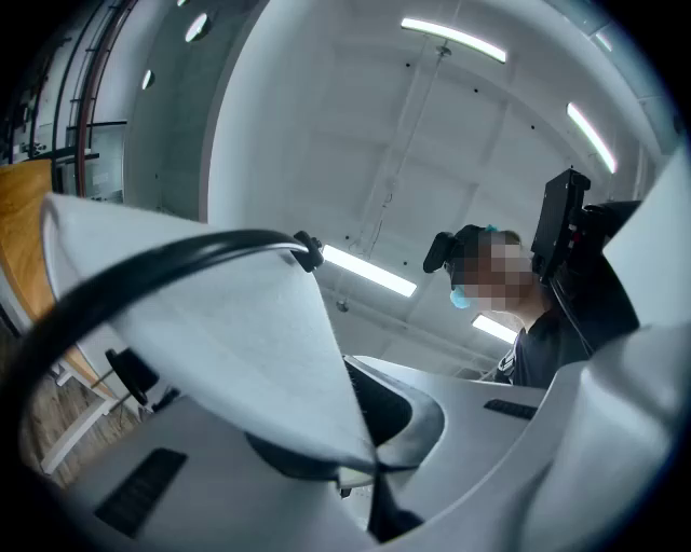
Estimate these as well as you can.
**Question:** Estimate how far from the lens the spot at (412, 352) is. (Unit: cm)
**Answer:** The camera is 270.1 cm from the spot at (412, 352).

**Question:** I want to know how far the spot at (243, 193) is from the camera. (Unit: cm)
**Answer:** That's 168.7 cm.

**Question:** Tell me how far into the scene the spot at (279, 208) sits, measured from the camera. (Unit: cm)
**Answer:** Looks like 244.7 cm.

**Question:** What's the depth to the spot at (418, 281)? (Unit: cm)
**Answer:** About 230.8 cm.

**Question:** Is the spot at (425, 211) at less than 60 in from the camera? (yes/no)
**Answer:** no

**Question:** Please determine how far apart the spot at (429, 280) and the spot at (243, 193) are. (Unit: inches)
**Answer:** approx 109.0 in

